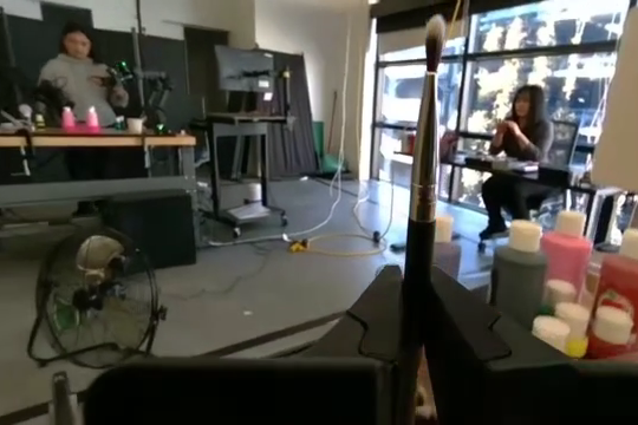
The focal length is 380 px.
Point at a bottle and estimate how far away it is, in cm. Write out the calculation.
Position in the image: (518, 272)
Edges: (491, 270), (545, 277)
Apparent size = √((545 - 491)² + (277 - 270)²) = 54 px
Physical size ≈ 4.7 cm
Depth = focal length × physical size / apparent size = 380 × 4.7 / 54 = 33.1 cm
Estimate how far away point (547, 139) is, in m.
3.122
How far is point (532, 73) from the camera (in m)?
3.637
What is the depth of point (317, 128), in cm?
538.1
